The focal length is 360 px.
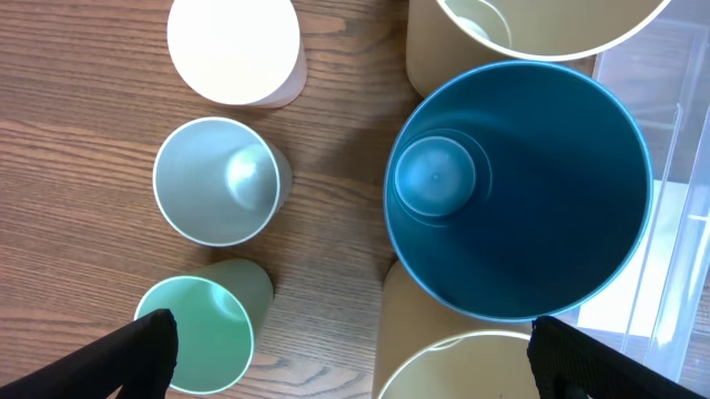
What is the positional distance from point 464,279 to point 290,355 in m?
0.207

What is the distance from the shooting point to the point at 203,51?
8.06 inches

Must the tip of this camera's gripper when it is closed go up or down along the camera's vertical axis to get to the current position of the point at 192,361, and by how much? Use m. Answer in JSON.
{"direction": "down", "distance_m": 0.076}

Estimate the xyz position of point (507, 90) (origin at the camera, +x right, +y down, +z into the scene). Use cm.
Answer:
(6.1, -4.5, 14.5)

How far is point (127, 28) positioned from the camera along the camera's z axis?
0.948ft

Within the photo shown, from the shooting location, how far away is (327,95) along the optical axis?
28.6 cm

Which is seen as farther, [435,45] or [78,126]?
[78,126]

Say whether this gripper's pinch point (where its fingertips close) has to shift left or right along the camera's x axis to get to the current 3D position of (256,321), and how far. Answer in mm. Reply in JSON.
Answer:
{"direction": "left", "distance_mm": 64}

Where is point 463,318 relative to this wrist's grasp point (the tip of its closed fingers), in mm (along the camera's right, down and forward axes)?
(42, 12, 43)

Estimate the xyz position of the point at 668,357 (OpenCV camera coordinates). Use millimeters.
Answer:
(252, 127, 288)

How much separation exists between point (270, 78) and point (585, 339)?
19.0 cm

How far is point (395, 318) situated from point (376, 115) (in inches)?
6.48

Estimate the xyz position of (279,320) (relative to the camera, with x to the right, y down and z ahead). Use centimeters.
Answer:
(-6.6, 10.2, 30.6)

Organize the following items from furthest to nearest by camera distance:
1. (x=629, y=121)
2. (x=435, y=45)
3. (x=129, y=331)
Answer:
(x=435, y=45) → (x=629, y=121) → (x=129, y=331)

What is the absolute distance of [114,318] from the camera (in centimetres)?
31.4

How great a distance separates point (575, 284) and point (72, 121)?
37.3cm

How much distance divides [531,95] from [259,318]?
0.679 feet

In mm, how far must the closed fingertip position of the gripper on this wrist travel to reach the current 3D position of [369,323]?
218

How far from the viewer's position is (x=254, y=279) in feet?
0.871

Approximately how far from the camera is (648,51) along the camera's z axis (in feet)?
0.871

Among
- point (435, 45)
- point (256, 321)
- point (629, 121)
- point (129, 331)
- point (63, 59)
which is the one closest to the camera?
point (129, 331)

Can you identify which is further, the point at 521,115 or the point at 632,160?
the point at 521,115

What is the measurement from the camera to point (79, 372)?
2.47 inches

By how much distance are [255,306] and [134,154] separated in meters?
0.171

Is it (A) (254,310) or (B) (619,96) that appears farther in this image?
(B) (619,96)

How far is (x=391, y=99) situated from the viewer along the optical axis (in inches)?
11.14

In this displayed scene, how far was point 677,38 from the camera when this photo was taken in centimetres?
26.4
